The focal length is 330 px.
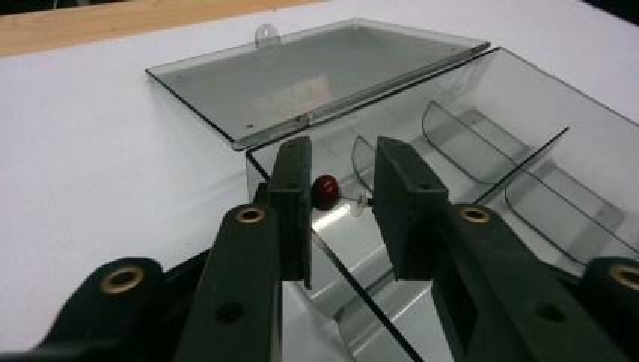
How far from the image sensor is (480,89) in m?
0.223

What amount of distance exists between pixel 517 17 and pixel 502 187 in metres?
0.310

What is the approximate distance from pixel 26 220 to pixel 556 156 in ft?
0.935

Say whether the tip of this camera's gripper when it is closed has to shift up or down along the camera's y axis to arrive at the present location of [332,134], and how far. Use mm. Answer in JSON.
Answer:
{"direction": "up", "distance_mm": 23}

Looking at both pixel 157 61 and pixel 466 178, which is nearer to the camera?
pixel 466 178

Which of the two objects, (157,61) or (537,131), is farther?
(157,61)

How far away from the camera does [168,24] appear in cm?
28.9

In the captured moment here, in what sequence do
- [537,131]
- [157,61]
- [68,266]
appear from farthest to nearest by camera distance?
[157,61], [537,131], [68,266]

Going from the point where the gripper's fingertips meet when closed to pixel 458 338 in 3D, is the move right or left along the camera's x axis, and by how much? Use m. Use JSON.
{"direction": "right", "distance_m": 0.019}

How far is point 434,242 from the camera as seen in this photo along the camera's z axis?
0.082 metres

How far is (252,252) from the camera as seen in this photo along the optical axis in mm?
64

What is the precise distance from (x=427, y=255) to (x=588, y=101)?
0.166m

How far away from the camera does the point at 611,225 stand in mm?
182

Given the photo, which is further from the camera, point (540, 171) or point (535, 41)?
point (535, 41)

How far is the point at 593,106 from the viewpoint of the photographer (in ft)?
0.584

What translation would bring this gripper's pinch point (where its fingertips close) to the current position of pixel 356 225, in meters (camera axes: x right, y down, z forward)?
(0.008, 0.019, 0.047)

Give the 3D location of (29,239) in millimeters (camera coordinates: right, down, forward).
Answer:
(-122, 24, 137)

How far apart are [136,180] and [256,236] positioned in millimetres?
122

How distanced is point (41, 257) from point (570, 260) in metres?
0.241

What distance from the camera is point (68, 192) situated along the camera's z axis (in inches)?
6.02

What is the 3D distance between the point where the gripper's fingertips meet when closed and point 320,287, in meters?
0.037

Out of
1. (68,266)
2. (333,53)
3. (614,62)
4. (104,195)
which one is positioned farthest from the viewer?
(614,62)

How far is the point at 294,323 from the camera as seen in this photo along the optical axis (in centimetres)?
12.8

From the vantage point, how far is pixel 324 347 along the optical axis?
124mm

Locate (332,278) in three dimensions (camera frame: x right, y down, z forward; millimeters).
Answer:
(4, 30, 100)

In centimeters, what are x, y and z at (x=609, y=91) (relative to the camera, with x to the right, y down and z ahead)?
(25.8, -8.0, 28.9)

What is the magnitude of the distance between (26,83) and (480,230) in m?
0.255
